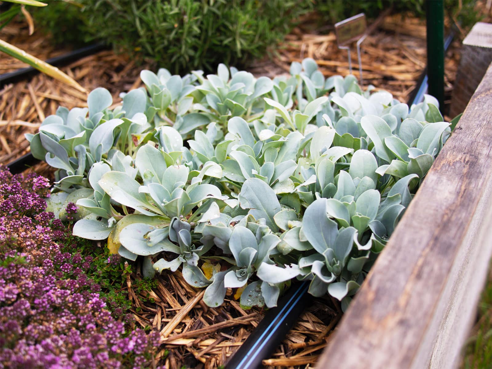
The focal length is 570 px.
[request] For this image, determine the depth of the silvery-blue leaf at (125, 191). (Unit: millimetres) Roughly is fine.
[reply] 467 millimeters
